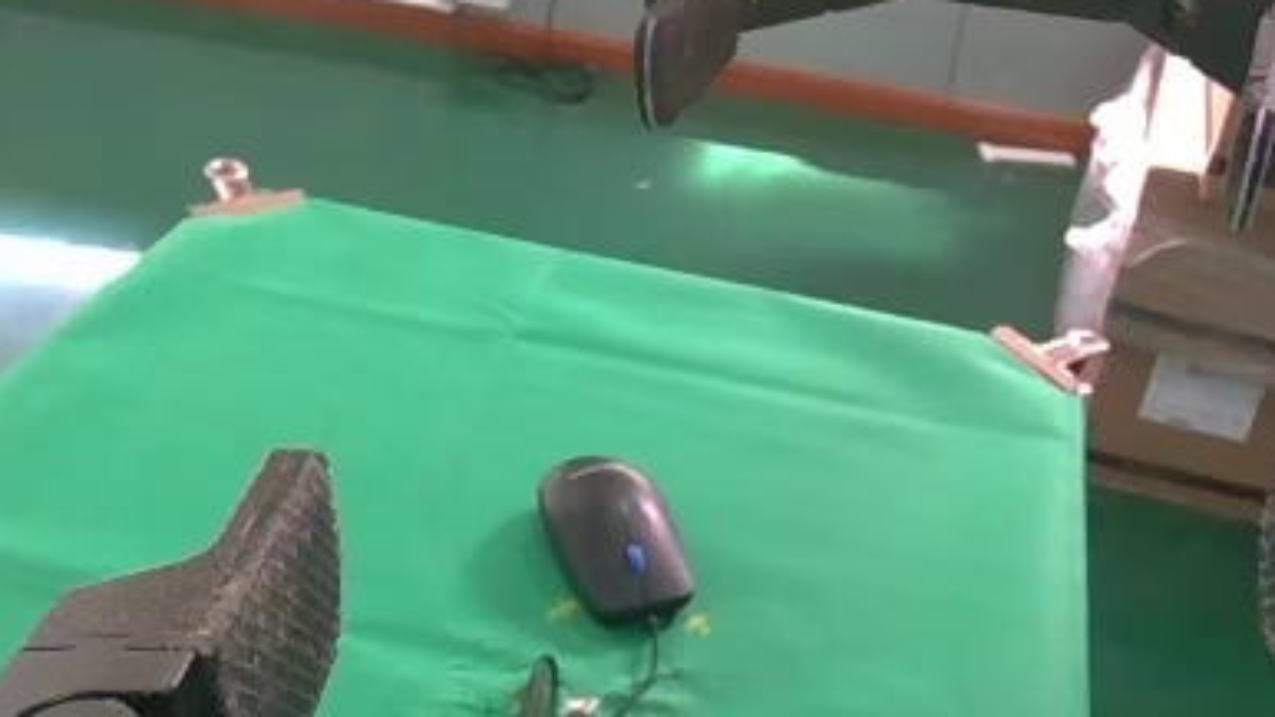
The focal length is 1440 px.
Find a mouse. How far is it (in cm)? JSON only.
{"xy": [622, 536], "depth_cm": 69.8}
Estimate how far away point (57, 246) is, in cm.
252.0
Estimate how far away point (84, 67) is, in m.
3.158
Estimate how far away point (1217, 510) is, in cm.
209.7
